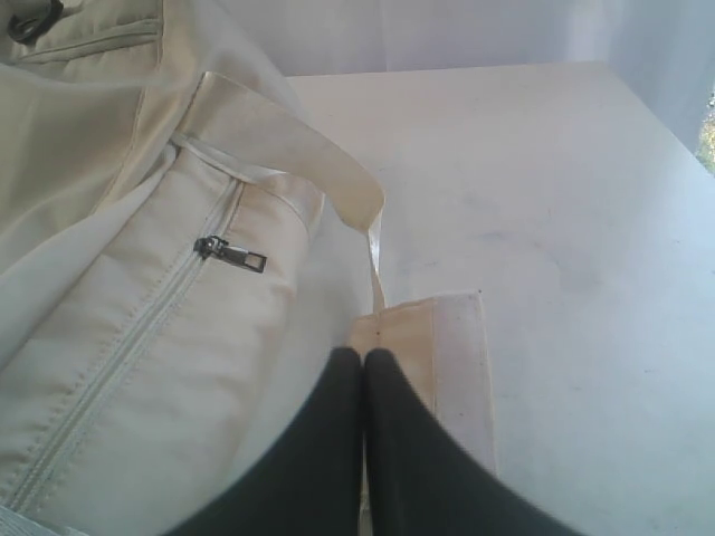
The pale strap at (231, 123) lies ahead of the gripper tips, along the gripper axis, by 21.1 centimeters.
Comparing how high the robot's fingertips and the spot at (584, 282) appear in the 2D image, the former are lower.
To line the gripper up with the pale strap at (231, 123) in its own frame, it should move 6.8 centimeters left and 3.0 centimeters up.
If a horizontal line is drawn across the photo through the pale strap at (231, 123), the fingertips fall below it.
